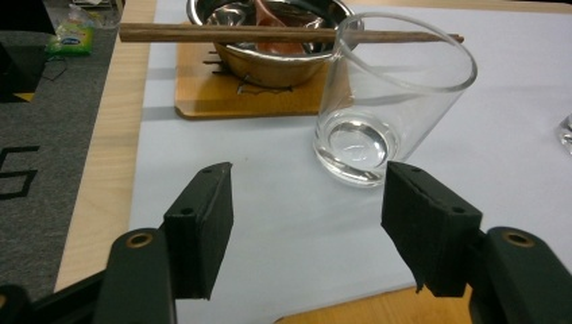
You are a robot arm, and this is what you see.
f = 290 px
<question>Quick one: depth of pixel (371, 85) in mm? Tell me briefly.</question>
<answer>138 mm or so.</answer>
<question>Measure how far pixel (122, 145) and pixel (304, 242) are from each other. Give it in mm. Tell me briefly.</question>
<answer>Looks like 153 mm.</answer>
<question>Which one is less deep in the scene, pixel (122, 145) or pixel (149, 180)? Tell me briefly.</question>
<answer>Closer: pixel (149, 180)</answer>
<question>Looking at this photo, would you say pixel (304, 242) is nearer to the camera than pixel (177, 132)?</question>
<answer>Yes.</answer>
